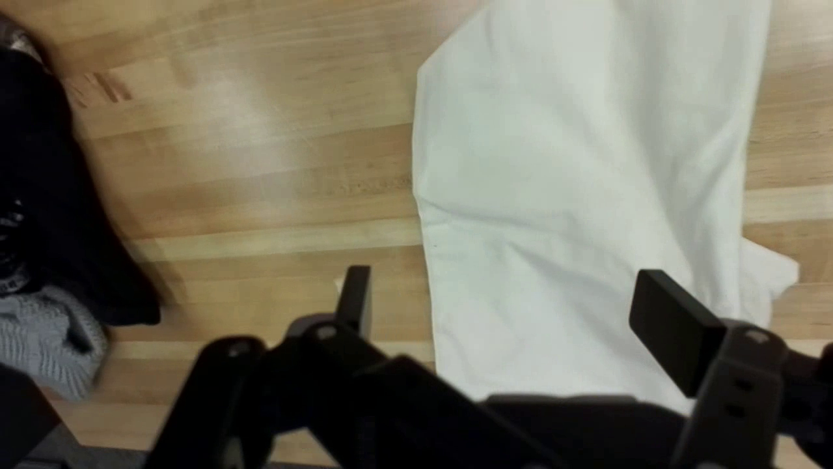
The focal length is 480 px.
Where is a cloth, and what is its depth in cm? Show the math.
Pixel: (554, 195)
Opposite edges: (418, 206), (743, 206)
Apparent span = 743 − 418 = 325 px
Real span ≈ 23.5 cm
Depth = focal length × real span / apparent span = 480 × 23.5 / 325 = 34.7 cm
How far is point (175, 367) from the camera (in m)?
0.554
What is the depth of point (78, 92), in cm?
40.6
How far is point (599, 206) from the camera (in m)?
0.358
